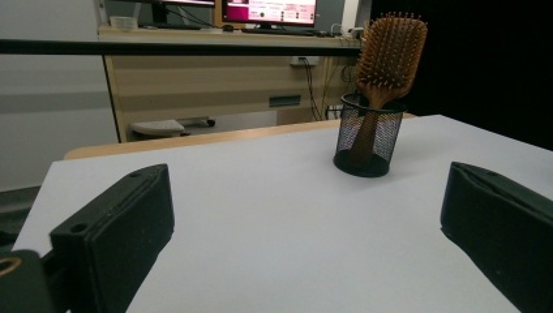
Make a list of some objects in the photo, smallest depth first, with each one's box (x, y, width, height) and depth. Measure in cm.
wooden desk: [14, 116, 539, 197]; 29.4 cm
black mesh pen holder: [333, 94, 74, 83]; 37.4 cm
brown wooden hairbrush: [350, 13, 78, 153]; 39.5 cm
wooden desk: [99, 27, 261, 115]; 132.4 cm

